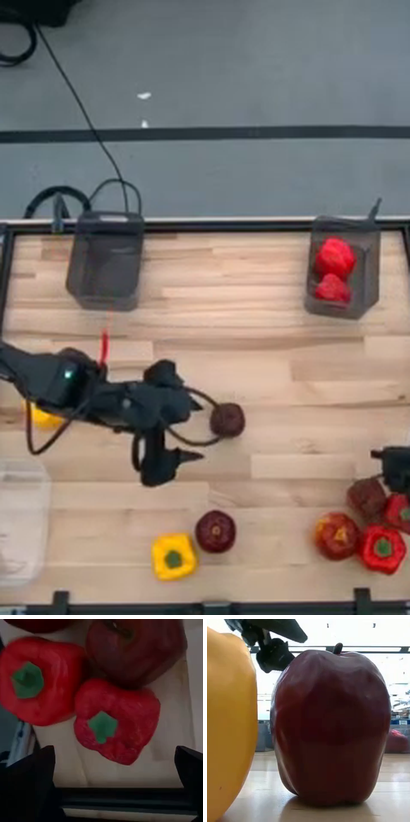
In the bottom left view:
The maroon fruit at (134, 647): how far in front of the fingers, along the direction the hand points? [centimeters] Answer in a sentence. Depth-wise, along the approach, the maroon fruit at (134, 647) lies in front of the fingers by 1.6 cm.
